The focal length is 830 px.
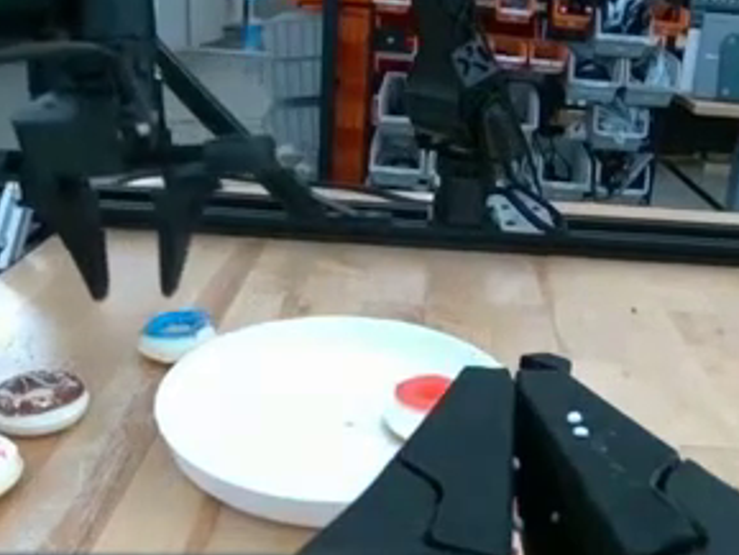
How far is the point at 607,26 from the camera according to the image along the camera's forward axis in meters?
2.024

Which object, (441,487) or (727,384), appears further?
(727,384)

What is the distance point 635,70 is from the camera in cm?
204.1

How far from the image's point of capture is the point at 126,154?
462mm

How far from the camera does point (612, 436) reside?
0.260 ft

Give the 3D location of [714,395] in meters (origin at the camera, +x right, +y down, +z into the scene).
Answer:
(0.214, 0.073, 0.500)

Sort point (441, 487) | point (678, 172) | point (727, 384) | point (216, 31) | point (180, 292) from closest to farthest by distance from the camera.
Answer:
point (441, 487) < point (727, 384) < point (180, 292) < point (678, 172) < point (216, 31)

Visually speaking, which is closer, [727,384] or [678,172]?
[727,384]

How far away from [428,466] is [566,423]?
18 mm

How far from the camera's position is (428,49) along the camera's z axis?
674mm

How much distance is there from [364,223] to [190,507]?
38.5 centimetres

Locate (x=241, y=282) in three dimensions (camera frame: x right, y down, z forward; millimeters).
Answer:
(-96, 3, 639)

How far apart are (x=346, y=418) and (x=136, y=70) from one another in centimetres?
22.5

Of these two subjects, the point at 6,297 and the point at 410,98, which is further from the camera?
the point at 410,98

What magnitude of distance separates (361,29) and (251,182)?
170.5 centimetres

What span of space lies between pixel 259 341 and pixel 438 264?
0.768 ft

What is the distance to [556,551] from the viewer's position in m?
0.081

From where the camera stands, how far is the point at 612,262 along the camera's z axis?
0.716 m

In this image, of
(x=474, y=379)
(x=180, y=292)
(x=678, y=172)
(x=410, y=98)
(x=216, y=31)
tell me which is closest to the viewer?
(x=474, y=379)

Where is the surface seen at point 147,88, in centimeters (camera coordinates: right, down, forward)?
(-12.3, -10.6, 46.8)

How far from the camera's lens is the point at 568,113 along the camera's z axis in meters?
2.086

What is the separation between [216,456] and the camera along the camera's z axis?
1.337 feet

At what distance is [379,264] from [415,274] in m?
0.037
